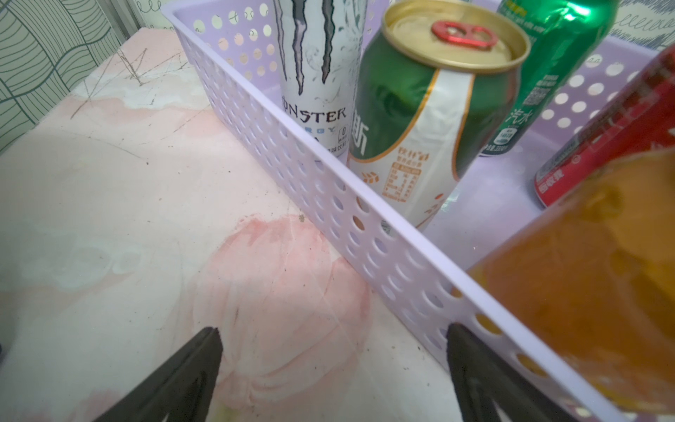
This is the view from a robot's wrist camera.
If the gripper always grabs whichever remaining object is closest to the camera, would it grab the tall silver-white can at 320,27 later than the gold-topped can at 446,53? yes
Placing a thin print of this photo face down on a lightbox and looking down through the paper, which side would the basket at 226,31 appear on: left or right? right
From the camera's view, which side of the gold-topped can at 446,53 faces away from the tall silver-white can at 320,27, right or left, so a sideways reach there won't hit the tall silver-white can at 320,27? right
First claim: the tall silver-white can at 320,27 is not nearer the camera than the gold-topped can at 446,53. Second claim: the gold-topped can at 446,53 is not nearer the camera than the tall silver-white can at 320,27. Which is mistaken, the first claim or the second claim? the second claim
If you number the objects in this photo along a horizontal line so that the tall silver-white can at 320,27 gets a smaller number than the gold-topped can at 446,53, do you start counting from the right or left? left
